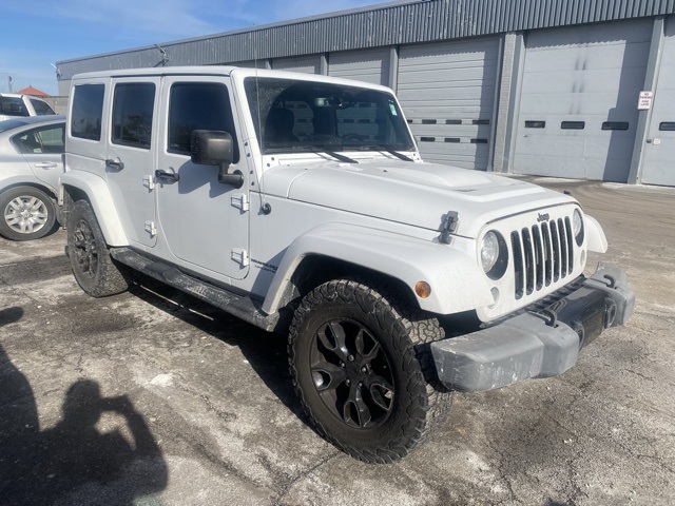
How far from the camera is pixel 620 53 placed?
13.8 metres

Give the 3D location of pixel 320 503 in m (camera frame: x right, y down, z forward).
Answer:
(-0.08, 1.17, 2.48)

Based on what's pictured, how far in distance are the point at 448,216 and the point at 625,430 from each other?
5.93 feet

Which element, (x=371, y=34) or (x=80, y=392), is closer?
(x=80, y=392)

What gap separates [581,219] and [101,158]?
394 centimetres

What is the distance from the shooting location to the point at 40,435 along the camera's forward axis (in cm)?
294

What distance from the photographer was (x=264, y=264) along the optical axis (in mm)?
3324

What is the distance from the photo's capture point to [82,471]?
2652 mm

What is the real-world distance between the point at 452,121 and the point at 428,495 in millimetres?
15934

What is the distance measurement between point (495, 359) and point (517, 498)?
790mm

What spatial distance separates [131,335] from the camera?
433 centimetres

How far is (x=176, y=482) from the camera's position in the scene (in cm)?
260

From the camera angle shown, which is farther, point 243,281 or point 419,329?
point 243,281

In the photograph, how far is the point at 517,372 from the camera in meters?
2.38

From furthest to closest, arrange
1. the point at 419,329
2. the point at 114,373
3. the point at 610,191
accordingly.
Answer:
the point at 610,191 > the point at 114,373 > the point at 419,329

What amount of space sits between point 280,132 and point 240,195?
1.59 ft

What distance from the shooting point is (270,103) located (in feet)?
11.3

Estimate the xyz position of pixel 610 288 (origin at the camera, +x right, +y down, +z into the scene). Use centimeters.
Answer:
(167, 22, 325)

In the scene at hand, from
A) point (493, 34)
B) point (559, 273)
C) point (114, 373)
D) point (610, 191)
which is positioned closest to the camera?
point (559, 273)

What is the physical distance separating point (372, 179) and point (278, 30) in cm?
1971

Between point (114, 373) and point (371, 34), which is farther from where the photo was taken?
point (371, 34)

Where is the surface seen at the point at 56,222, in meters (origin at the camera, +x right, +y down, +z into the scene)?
(-4.25, -0.45, 8.03)

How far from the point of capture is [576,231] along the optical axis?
343 centimetres
